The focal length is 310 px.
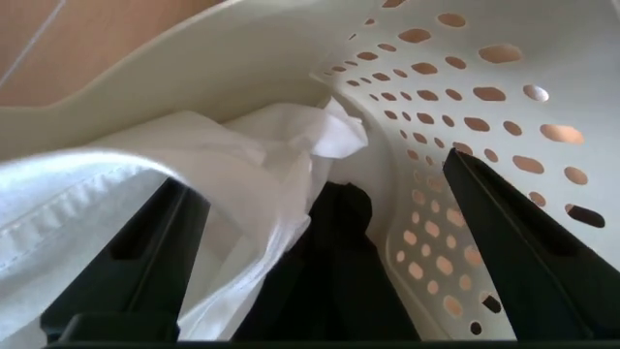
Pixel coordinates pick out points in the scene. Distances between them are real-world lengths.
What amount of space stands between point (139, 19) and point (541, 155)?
0.43 meters

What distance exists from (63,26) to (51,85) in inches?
2.65

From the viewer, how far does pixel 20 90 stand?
1.151 feet

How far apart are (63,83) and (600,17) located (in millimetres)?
474

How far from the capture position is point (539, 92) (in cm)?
21.7

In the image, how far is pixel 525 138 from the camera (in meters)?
0.26

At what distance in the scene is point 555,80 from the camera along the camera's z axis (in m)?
0.20

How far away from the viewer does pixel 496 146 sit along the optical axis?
0.29 metres

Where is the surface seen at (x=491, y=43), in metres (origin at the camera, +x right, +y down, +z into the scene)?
(0.118, -0.087, 0.204)

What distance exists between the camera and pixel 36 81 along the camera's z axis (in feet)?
1.15

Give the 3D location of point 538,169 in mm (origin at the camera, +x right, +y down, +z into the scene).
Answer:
(184, -6, 254)

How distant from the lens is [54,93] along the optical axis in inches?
14.15

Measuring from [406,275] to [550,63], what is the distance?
0.920 feet

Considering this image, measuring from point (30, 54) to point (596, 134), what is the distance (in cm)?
52.7

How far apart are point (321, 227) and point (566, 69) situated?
0.842ft

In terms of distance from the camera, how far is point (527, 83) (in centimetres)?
21.8

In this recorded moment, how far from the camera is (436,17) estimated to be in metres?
0.20

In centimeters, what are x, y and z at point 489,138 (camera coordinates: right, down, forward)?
(16.4, -3.5, 28.6)
